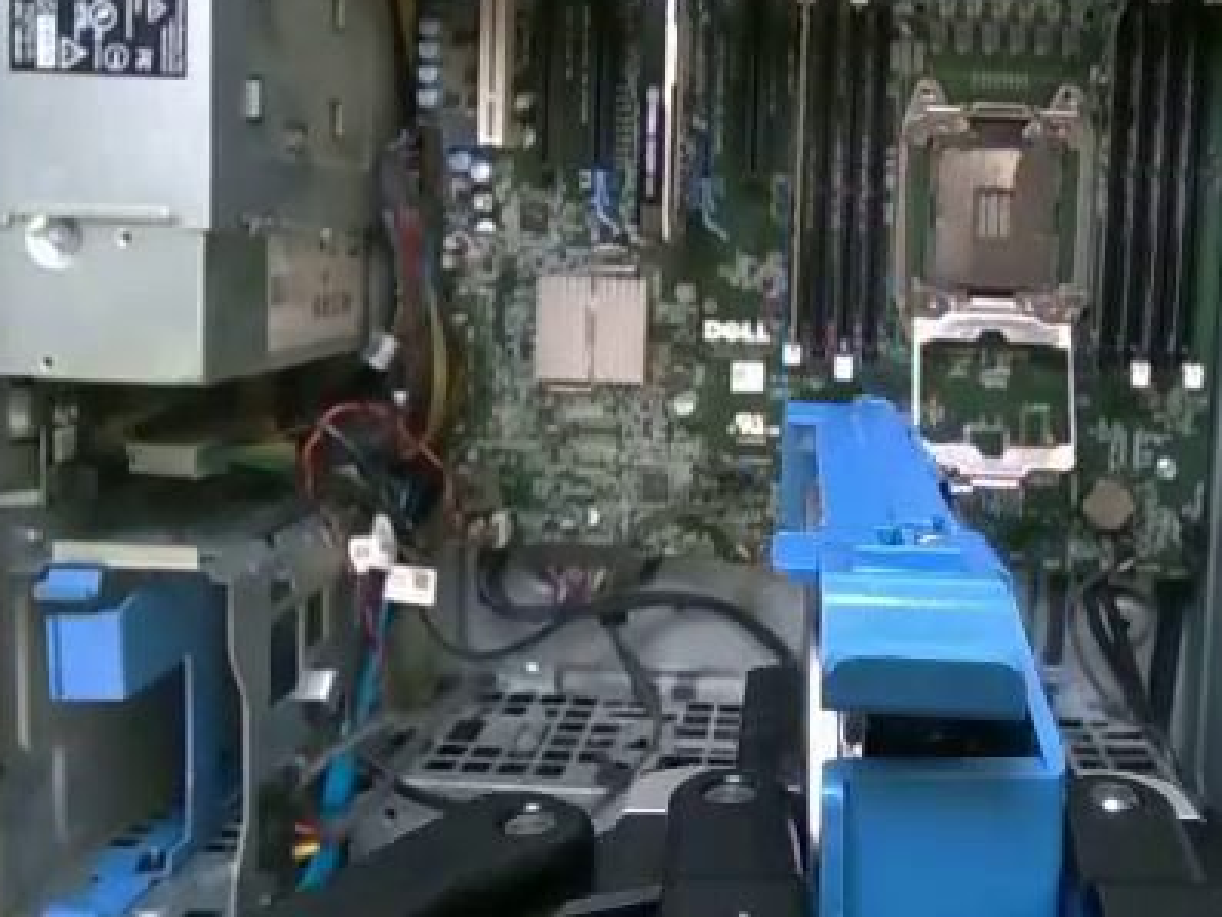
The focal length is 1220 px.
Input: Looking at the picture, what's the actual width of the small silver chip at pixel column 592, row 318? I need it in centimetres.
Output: Approximately 4.5 cm.
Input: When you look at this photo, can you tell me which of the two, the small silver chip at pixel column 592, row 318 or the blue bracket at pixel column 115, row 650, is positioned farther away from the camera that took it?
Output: The farther one is the small silver chip.
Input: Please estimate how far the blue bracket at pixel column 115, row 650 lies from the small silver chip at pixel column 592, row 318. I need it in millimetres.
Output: The distance is about 204 mm.
